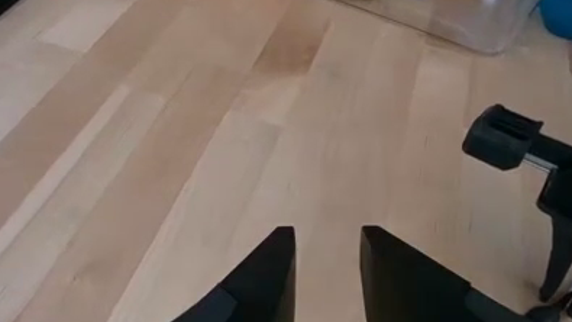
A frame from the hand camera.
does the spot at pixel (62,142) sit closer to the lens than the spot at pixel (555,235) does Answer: no
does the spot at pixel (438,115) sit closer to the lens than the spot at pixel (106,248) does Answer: no
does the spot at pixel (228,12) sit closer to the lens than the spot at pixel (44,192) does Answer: no
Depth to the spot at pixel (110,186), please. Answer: approx. 0.323 m
